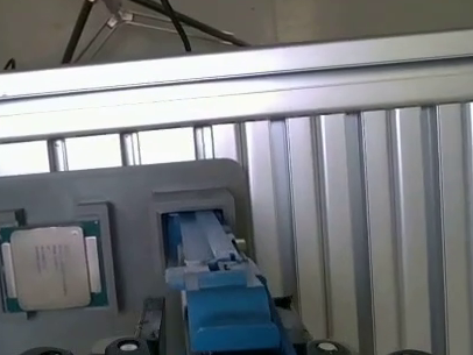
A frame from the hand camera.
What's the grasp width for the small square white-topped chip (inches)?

about 1.5 inches

